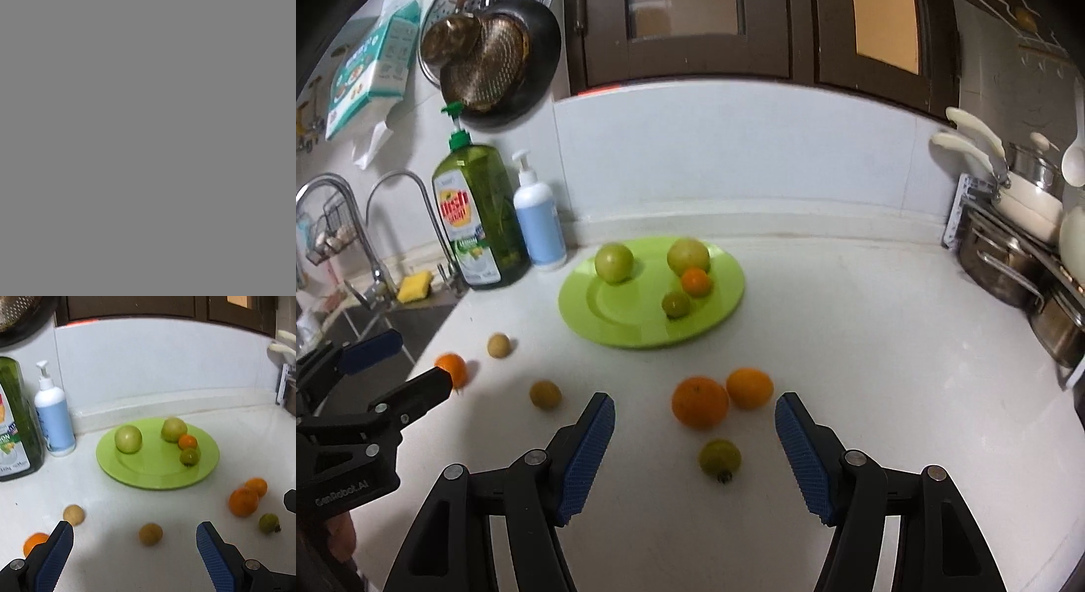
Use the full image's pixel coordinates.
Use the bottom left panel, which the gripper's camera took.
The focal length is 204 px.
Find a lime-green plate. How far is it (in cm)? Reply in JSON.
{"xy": [137, 471], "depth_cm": 33.1}
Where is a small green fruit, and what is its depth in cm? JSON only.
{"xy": [268, 522], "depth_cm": 21.6}
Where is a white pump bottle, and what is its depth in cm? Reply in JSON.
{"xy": [54, 421], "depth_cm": 33.8}
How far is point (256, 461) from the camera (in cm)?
34.8
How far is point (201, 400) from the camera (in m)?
0.51
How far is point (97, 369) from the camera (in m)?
0.40
